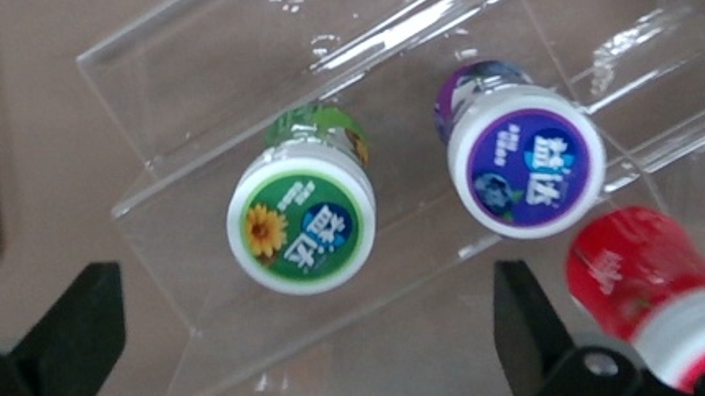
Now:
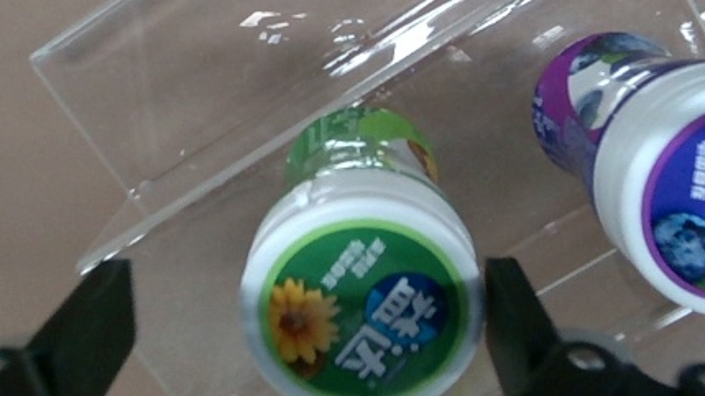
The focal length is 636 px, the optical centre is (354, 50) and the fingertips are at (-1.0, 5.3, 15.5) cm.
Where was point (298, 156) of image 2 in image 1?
[271, 136]
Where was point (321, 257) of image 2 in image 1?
[277, 191]
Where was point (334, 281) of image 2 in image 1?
[284, 206]
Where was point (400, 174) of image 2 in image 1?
[332, 147]
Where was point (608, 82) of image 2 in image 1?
[470, 95]
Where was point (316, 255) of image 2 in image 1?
[274, 190]
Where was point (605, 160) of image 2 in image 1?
[452, 142]
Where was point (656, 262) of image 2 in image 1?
[475, 202]
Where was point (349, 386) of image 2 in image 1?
[292, 272]
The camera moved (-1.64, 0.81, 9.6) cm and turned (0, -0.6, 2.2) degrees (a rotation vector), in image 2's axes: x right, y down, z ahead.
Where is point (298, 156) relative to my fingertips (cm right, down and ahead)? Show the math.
Same point in image 1: (271, 136)
Lens distortion: small
Without the rotation = (271, 136) rotated by (0, 0.6, -2.2) degrees = (281, 139)
Disparity in x = 281 - 298 = -17 px
Pixels from centre = 281 - 354 = -73 px
Depth = (focal length × move right - pixels from centre × move ahead) / disparity = (636 × (-1.64) - (-73) × 9.6) / (-17) = (-1043.04 - (-700.8)) / (-17) = -342.24 / (-17) = 20.1 cm
Right of the camera = (x - centre x) × depth / focal length = (298 - 354) × 20.1 / 636 = -1.8 cm
Down from the camera = (y - centre y) × depth / focal length = (156 - 50) × 20.1 / 636 = 3.4 cm
Offset = (right, down, depth) - fingertips = (-1.8, 3.4, 20.1) - (-1.0, 5.3, 15.5) = (-0.8, -1.9, 4.6) cm
Would closing now pinch that exact spot? no
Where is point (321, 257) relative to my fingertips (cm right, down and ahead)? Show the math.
Same point in image 1: (277, 191)
Lens distortion: small
Without the rotation = (277, 191) rotated by (0, 0.6, -2.2) degrees = (289, 194)
Disparity in y = 194 - 257 = -63 px
Pixels from centre = 194 - 50 = 144 px
Depth = (focal length × move down - pixels from centre × move ahead) / disparity = (636 × 0.81 - 144 × 9.6) / (-63) = (515.16 - 1382.4) / (-63) = -867.24 / (-63) = 13.8 cm
Right of the camera = (x - centre x) × depth / focal length = (321 - 354) × 13.8 / 636 = -0.7 cm
Down from the camera = (y - centre y) × depth / focal length = (257 - 50) × 13.8 / 636 = 4.5 cm
Offset = (right, down, depth) - fingertips = (-0.7, 4.5, 13.8) - (-1.0, 5.3, 15.5) = (0.3, -0.8, -1.7) cm
Would closing now pinch that exact spot? maybe
